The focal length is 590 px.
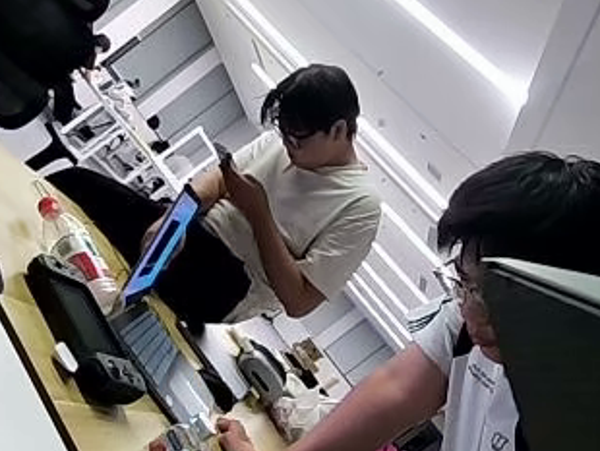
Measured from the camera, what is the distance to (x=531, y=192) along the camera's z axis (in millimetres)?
730

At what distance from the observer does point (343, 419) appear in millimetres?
958

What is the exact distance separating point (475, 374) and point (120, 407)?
1.751ft

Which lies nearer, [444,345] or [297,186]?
[444,345]

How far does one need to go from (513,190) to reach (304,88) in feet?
2.599

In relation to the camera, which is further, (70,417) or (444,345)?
(444,345)

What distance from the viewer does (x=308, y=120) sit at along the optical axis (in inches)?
56.96

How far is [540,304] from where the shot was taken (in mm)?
85

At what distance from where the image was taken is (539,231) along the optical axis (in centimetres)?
71.7

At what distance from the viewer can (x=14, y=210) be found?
0.803 m

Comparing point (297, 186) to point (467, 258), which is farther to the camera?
point (297, 186)

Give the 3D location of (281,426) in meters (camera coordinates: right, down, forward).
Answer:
(-0.051, 0.541, 1.566)

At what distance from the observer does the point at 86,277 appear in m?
0.759

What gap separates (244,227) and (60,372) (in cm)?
93.6

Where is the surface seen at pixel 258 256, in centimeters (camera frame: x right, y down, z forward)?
(-10.8, 8.0, 149.6)

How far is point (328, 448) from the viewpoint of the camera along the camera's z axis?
37.20 inches

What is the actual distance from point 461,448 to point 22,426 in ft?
2.138

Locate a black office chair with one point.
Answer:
(20, 22)
